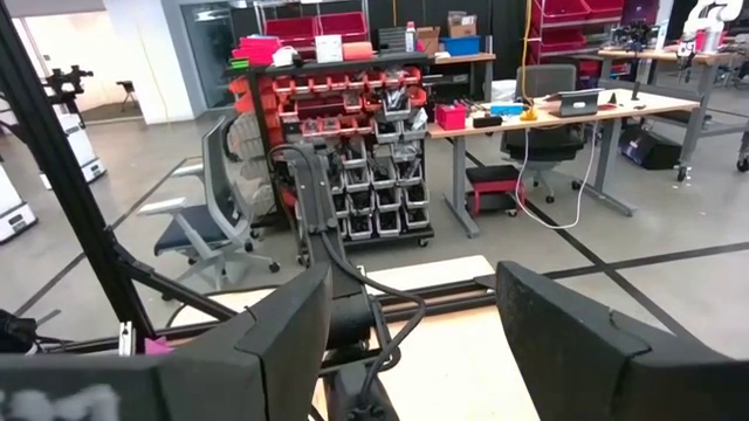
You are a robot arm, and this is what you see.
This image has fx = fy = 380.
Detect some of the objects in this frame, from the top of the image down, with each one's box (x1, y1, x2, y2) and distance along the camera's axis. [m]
cardboard box: [448, 12, 476, 37], 5.061 m
cardboard box: [417, 27, 440, 56], 4.920 m
red storage bin: [529, 29, 586, 61], 5.047 m
white box: [315, 35, 343, 63], 2.163 m
blue plastic bin: [440, 36, 480, 56], 4.912 m
wooden desk: [598, 49, 733, 65], 3.339 m
black storage bin rack: [227, 53, 434, 249], 2.309 m
wooden desk: [434, 53, 496, 101], 4.819 m
gray office chair: [502, 64, 584, 203], 2.995 m
wooden desk: [428, 89, 700, 239], 2.608 m
red storage bin: [435, 104, 467, 130], 2.418 m
gray office chair: [138, 117, 280, 290], 2.159 m
red step stool: [466, 165, 525, 216], 2.862 m
wooden desk: [171, 256, 538, 421], 0.672 m

